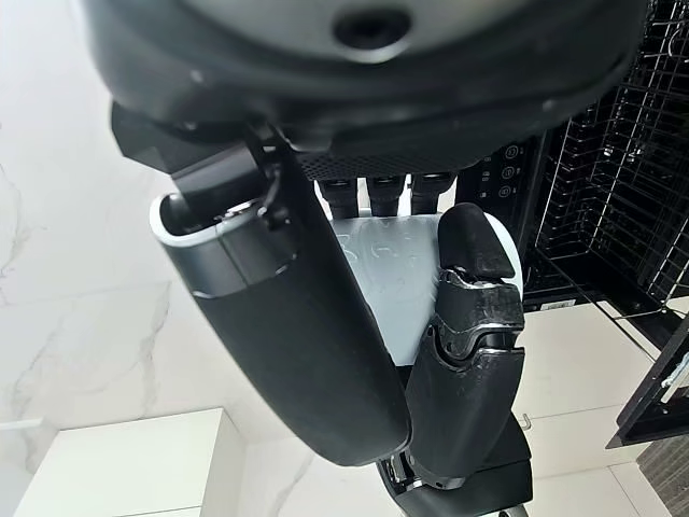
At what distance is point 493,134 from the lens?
0.06 meters

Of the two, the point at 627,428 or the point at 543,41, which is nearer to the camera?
the point at 543,41

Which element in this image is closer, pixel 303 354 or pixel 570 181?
pixel 303 354

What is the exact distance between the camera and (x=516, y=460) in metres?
0.17

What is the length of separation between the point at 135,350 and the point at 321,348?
3.835 ft

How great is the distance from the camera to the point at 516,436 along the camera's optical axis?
17.0 centimetres

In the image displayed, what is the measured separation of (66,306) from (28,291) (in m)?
0.10

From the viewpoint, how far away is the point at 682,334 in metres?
0.27

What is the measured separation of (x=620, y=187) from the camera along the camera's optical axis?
47.2 centimetres

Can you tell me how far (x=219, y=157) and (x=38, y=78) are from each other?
91.4cm

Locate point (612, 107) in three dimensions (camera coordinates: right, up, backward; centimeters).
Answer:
(34.6, 20.8, -41.7)

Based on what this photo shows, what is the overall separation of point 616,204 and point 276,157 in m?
0.60

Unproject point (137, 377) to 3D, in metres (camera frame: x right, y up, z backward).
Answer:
(-0.688, -0.363, -1.077)

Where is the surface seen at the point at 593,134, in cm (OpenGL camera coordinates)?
(33.6, 18.0, -43.6)

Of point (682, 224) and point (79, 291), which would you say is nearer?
point (682, 224)

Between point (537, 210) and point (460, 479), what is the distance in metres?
0.44

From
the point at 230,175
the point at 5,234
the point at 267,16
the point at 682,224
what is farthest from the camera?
the point at 5,234

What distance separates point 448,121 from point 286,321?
50 millimetres

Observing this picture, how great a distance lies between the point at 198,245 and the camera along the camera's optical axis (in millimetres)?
63

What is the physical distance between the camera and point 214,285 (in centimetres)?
6.7

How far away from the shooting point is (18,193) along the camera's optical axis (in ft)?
2.45

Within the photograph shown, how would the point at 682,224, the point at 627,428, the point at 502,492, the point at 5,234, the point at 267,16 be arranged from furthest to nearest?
the point at 5,234, the point at 682,224, the point at 627,428, the point at 502,492, the point at 267,16

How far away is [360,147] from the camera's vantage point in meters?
0.07
